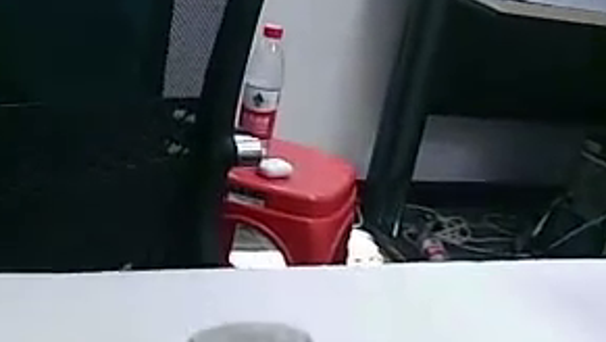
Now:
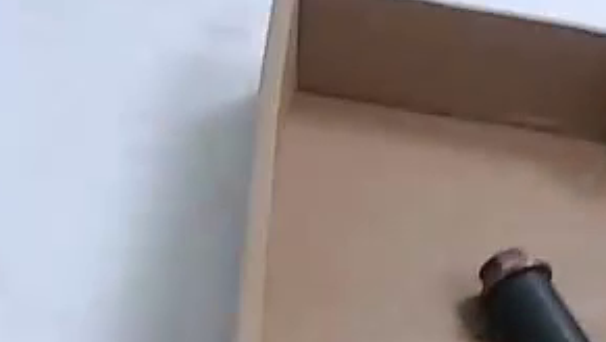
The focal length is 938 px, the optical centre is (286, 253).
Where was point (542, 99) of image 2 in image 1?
out of view
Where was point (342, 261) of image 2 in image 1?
out of view
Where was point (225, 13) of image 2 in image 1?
out of view
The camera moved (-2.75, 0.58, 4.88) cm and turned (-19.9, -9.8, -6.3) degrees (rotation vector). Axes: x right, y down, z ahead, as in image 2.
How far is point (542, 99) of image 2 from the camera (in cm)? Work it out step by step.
Match in image 1: out of view, so can't triangulate
Depth by eye ≈ 31.9 cm
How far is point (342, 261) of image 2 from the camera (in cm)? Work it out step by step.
Match in image 1: out of view, so can't triangulate
Depth by eye ≈ 26.8 cm
